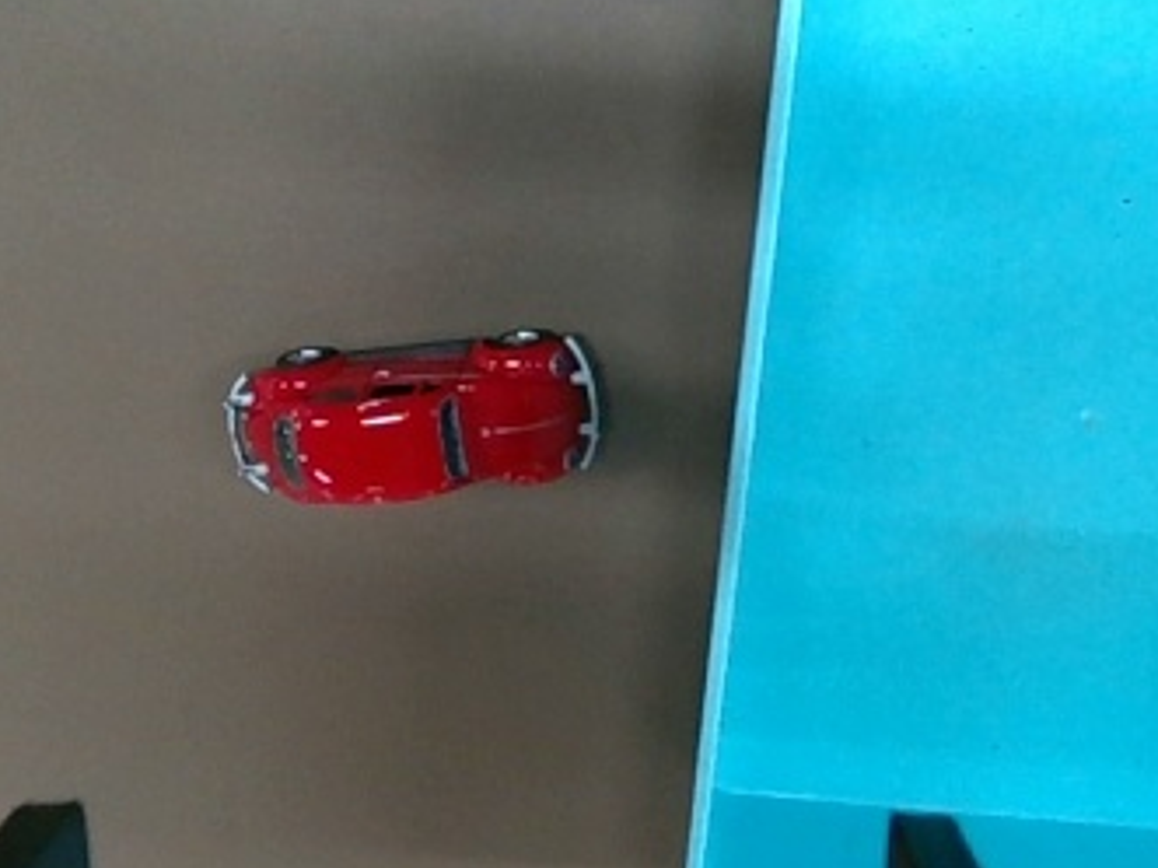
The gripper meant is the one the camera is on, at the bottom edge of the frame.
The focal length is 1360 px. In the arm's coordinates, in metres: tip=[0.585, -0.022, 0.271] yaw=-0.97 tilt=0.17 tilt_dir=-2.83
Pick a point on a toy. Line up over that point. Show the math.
Toy: pixel (414, 421)
Going straight down, the gripper lands at: (589, 304)
Offset right in the image ~ -0.050 m
Offset up in the image ~ -0.027 m
Image right, in the arm's axes = (cos(yaw), sin(yaw)) = (cos(-0.97), sin(-0.97)) = (0.565, -0.825)
Image up, in the arm's axes = (-sin(yaw), cos(yaw)) = (0.825, 0.565)
Move = offset right * image right + offset up * image up = -0.050 * (0.565, -0.825) + (-0.027) * (0.825, 0.565) = (-0.051, 0.026) m
New position = tip + move = (0.585, -0.022) + (-0.051, 0.026) = (0.534, 0.004) m
Length of the move = sqrt((-0.051)**2 + 0.026**2) = 0.057 m
Lined up before moving (within 0.02 m)? 0.057 >= 0.02, so no
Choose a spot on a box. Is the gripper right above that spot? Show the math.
Box: pixel (1103, 390)
Going straight down, the gripper lands at: (589, 304)
Offset right in the image ~ 0.162 m
Offset up in the image ~ -0.027 m
Image right, in the arm's axes = (cos(yaw), sin(yaw)) = (cos(-0.97), sin(-0.97)) = (0.565, -0.825)
Image up, in the arm's axes = (-sin(yaw), cos(yaw)) = (0.825, 0.565)
Move = offset right * image right + offset up * image up = 0.162 * (0.565, -0.825) + (-0.027) * (0.825, 0.565) = (0.069, -0.149) m
New position = tip + move = (0.585, -0.022) + (0.069, -0.149) = (0.654, -0.171) m
Length of the move = sqrt(0.069**2 + (-0.149)**2) = 0.164 m
Lined up (within 0.02 m)? 0.164 >= 0.02, so no
